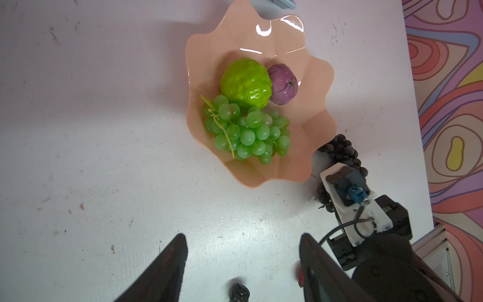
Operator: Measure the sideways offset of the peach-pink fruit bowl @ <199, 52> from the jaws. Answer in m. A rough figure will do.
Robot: About 0.05 meters to the left, I think.
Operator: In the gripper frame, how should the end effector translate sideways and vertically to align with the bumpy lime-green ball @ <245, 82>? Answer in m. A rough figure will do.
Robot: Aligning the claw with the bumpy lime-green ball @ <245, 82> in gripper coordinates takes 0.01 meters to the right and 0.06 meters up.
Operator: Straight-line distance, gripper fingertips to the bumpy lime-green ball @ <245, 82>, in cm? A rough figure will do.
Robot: Around 18 centimeters to the bumpy lime-green ball @ <245, 82>.
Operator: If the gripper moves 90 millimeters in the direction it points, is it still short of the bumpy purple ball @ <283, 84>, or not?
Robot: yes
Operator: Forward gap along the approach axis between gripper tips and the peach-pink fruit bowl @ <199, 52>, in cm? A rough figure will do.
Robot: Around 18 centimeters to go.
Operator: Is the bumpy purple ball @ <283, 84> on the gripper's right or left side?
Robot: Easy: right.
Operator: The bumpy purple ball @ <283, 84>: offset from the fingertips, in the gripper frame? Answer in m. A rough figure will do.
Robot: Measured from the fingertips in the gripper's frame, the bumpy purple ball @ <283, 84> lies 0.07 meters to the right, 0.05 meters up and 0.21 meters forward.
